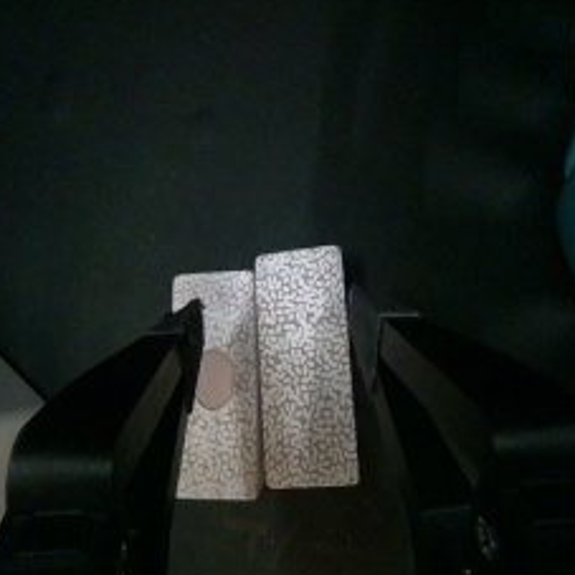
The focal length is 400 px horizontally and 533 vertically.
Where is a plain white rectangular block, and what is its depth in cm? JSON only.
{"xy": [307, 381], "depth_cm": 15.8}
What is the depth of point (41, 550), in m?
0.066
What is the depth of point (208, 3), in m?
0.212
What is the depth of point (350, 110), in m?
0.188
